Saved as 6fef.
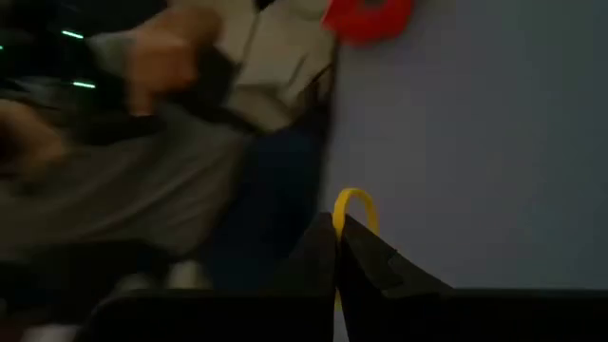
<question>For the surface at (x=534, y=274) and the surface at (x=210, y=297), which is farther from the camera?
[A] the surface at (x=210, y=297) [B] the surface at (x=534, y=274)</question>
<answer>[B] the surface at (x=534, y=274)</answer>
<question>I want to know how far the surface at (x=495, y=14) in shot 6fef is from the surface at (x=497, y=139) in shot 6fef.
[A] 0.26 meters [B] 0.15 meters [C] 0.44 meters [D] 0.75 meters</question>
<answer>[B] 0.15 meters</answer>
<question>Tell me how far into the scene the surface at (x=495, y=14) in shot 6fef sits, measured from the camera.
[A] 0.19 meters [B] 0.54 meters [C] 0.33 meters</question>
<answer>[C] 0.33 meters</answer>
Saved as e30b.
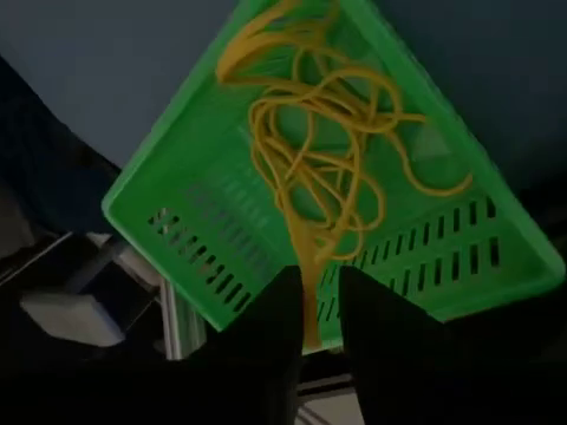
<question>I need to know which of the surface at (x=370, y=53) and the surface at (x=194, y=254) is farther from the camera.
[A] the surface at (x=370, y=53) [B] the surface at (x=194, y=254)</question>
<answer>[B] the surface at (x=194, y=254)</answer>
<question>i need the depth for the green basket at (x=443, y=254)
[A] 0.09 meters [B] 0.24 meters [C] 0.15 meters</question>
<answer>[C] 0.15 meters</answer>
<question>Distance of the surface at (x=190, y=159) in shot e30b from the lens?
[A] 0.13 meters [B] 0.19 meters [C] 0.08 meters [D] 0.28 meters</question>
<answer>[B] 0.19 meters</answer>
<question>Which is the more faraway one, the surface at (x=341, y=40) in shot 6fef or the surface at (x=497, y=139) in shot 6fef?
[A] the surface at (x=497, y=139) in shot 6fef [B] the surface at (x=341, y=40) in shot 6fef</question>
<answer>[B] the surface at (x=341, y=40) in shot 6fef</answer>
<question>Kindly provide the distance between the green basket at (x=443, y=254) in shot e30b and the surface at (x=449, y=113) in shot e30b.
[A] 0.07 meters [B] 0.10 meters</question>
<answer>[A] 0.07 meters</answer>
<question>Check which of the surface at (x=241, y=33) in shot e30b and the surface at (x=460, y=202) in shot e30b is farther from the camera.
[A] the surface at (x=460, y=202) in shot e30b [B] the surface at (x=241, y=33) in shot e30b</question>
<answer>[A] the surface at (x=460, y=202) in shot e30b</answer>
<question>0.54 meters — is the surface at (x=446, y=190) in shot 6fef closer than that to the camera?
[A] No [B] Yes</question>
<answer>[B] Yes</answer>
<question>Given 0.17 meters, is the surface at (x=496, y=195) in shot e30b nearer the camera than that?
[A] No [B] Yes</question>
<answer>[B] Yes</answer>
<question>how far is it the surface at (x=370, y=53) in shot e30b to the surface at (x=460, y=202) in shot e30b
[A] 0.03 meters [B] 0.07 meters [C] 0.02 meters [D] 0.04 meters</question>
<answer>[B] 0.07 meters</answer>
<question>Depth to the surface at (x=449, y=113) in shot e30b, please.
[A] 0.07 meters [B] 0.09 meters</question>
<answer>[B] 0.09 meters</answer>
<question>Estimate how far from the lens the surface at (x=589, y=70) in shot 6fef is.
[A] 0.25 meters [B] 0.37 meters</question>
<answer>[A] 0.25 meters</answer>
